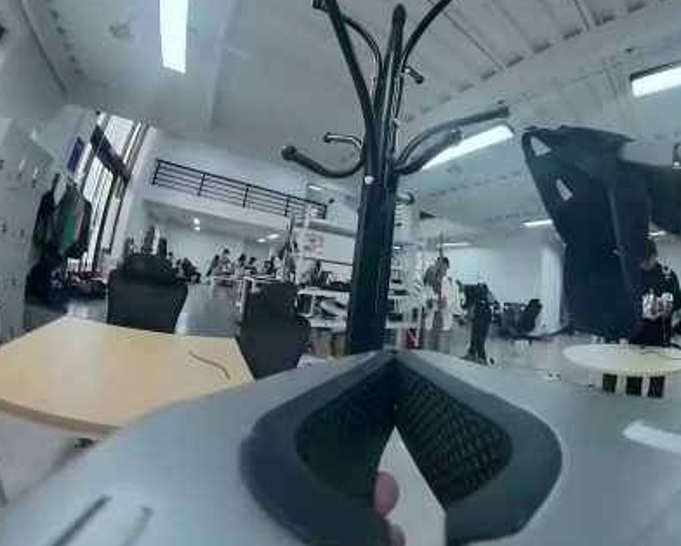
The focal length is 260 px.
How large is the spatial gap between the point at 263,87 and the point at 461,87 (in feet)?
6.065

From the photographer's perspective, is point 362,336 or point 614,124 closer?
point 362,336

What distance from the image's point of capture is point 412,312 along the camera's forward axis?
13.342 feet

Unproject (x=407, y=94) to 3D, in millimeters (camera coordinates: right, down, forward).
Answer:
(547, -1573, 1920)

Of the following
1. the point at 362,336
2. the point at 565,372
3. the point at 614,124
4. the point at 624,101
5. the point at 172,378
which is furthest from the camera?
the point at 565,372

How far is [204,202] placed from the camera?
16.527ft

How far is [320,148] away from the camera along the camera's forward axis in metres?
3.246

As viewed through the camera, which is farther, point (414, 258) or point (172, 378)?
point (414, 258)

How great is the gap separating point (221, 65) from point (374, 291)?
265.1 cm

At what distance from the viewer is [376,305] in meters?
0.317

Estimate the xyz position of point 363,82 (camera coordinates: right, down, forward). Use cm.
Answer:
(2.2, -24.1, 27.8)

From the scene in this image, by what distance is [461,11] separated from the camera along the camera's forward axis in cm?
98.8

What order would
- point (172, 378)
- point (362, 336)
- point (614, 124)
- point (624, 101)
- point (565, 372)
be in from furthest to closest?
point (565, 372)
point (614, 124)
point (624, 101)
point (172, 378)
point (362, 336)

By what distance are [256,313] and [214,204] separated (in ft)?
14.455

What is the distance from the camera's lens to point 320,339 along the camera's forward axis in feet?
10.584

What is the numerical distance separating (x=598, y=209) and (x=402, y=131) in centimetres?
262.2

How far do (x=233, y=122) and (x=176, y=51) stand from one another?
1579mm

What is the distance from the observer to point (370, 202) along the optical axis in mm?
319

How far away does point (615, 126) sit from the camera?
1.412 m

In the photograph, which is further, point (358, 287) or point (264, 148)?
point (264, 148)

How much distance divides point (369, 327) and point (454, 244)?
4488 mm

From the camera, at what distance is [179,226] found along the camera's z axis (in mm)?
5177

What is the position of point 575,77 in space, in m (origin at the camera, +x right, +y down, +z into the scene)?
(1.755, -1.456, 1.129)
